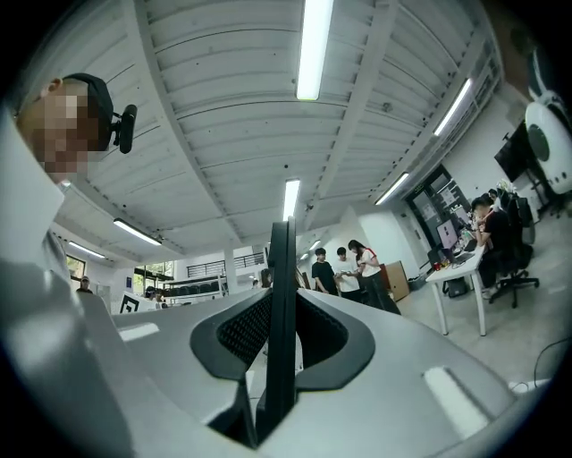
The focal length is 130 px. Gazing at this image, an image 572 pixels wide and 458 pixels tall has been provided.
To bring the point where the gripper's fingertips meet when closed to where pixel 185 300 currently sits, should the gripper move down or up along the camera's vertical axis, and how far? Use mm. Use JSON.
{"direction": "down", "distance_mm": 2040}

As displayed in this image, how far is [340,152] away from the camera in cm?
177.0

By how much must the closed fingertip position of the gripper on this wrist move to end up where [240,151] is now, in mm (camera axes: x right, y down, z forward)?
(-579, -1010, 1505)

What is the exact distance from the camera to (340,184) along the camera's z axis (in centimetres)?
283.1

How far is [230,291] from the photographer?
332.2cm

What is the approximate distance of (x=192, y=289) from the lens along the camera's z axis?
2894 mm

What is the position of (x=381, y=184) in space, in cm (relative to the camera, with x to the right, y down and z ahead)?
(265.8, -109.5, 321.4)

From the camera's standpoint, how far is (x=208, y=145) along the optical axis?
1.386 meters

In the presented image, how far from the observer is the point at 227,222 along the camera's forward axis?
2.723 m

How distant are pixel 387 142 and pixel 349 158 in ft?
2.729

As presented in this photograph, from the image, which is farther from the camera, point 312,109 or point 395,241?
point 395,241

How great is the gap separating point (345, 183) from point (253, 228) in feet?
8.575

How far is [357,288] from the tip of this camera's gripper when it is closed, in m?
2.921

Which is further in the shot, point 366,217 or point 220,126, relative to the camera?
point 366,217

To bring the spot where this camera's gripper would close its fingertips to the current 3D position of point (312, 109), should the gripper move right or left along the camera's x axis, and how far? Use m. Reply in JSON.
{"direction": "right", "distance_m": 0.327}

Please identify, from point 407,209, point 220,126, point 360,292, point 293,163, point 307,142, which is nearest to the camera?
point 220,126

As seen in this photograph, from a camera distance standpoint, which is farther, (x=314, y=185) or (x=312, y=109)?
(x=314, y=185)

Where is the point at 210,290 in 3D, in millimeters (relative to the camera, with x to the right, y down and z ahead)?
(-1871, 1654, 2930)

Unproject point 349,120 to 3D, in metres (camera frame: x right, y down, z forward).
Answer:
(0.810, -1.322, 1.375)

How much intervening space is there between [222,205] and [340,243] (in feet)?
12.692

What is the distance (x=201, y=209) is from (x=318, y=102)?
2605mm

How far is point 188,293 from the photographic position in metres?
2.823

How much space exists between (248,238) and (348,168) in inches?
129.19

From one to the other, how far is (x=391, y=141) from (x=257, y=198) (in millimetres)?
2823

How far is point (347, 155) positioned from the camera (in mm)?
2086

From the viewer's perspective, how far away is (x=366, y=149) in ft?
6.672

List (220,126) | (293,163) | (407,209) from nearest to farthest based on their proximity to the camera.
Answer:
(220,126) → (293,163) → (407,209)
